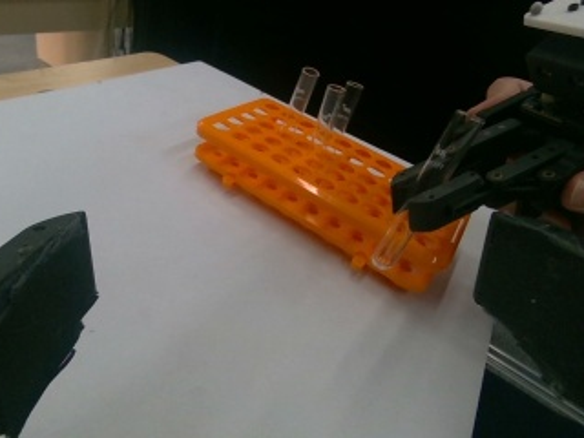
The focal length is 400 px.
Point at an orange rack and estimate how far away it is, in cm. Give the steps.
Location: (309, 170)
Edge pixels: (217, 114), (449, 262)
Size in the image = sqrt((449 - 217)^2 + (262 - 114)^2) = 275 px
Real size ≈ 24.3 cm
Distance = focal length * real size / size in the image = 400 * 24.3 / 275 = 35.3 cm
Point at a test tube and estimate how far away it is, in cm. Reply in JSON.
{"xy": [464, 125], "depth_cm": 21.1}
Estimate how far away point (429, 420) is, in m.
0.240
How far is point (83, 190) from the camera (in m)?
0.332
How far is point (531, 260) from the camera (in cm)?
7.7
